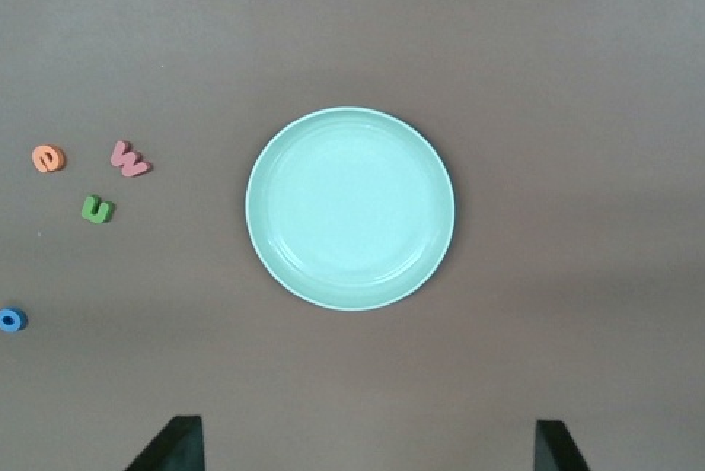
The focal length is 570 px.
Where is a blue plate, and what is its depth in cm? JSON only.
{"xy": [351, 209], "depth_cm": 55.5}
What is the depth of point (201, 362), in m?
0.600
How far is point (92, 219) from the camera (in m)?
0.555
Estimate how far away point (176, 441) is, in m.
0.133
